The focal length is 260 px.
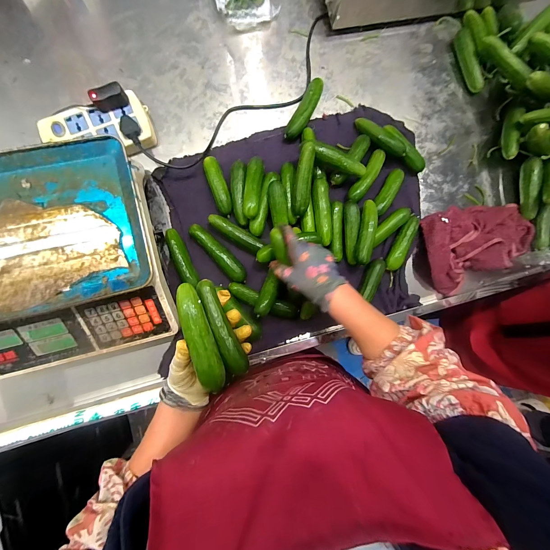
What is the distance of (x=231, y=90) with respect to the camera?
20.36 inches

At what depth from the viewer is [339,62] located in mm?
533

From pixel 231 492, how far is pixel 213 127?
56.6cm

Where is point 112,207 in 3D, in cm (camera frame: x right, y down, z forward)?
(-25.0, -10.4, 39.2)

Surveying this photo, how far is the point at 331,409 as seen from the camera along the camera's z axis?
24.2cm

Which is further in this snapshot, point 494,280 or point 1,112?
point 494,280

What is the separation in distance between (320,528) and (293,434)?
6.8 centimetres

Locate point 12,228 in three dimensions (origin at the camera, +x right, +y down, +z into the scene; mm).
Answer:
(-385, -68, 375)

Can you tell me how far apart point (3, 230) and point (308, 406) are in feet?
1.601

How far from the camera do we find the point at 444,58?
0.568 metres

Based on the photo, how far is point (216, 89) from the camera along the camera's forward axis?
0.514 metres

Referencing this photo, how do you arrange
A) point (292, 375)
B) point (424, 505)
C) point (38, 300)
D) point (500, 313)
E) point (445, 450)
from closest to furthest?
point (424, 505)
point (445, 450)
point (292, 375)
point (38, 300)
point (500, 313)

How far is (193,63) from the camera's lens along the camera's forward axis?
50.7 cm

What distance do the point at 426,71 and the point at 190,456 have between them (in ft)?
2.618

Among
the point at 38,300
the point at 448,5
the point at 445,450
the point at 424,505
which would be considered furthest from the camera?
the point at 448,5

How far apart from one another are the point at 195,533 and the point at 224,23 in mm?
761

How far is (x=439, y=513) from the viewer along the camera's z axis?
0.166 m

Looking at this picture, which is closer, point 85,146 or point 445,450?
point 445,450

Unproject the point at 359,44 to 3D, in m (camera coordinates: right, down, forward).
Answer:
(0.177, -0.485, 0.538)

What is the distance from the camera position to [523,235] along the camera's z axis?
1.822 ft

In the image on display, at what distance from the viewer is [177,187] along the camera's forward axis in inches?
19.27

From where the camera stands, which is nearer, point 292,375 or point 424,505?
point 424,505

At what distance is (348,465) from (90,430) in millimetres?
1163
